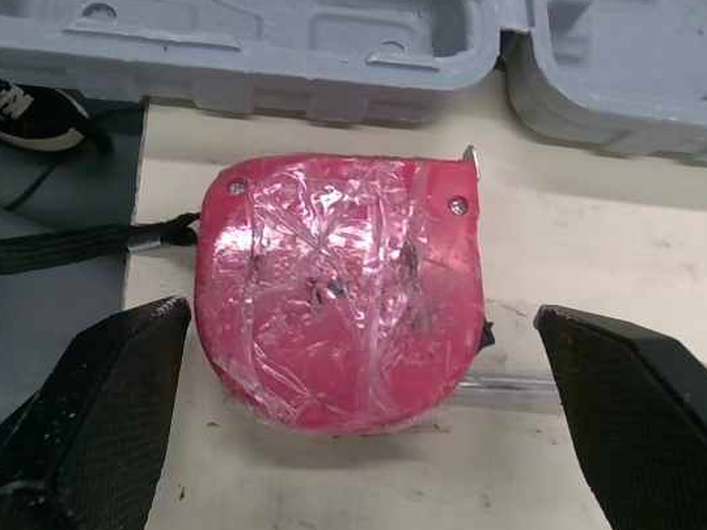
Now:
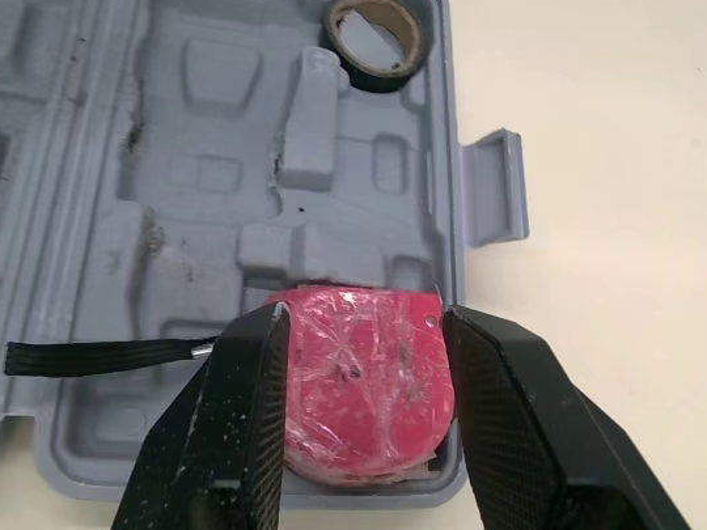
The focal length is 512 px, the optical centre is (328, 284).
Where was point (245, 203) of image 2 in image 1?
out of view
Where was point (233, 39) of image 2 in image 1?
out of view
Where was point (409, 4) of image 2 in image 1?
out of view
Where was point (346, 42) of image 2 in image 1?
out of view
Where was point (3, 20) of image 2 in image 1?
out of view
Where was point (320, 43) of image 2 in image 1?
out of view
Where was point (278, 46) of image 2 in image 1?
out of view
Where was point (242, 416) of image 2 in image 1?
on the gripper
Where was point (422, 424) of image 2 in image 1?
moved
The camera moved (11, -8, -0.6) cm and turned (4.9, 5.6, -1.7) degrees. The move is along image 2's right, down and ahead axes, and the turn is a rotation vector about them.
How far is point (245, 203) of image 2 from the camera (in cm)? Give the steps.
In image 1: out of view, so can't triangulate
Depth ≈ 17.7 cm
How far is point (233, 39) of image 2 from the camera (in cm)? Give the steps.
In image 1: out of view, so can't triangulate
Depth ≈ 19.4 cm
